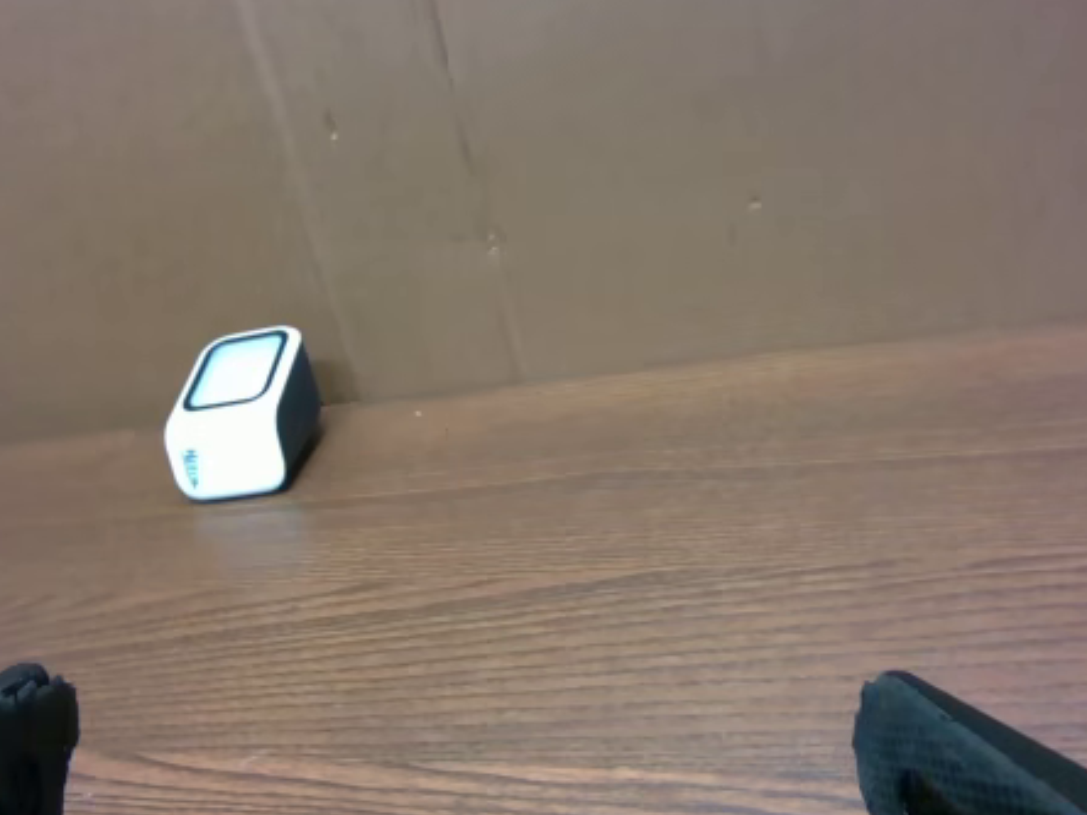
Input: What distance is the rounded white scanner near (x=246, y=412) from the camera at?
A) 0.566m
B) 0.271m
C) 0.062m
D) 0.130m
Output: A
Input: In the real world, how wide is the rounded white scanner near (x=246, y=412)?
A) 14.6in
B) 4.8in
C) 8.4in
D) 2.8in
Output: B
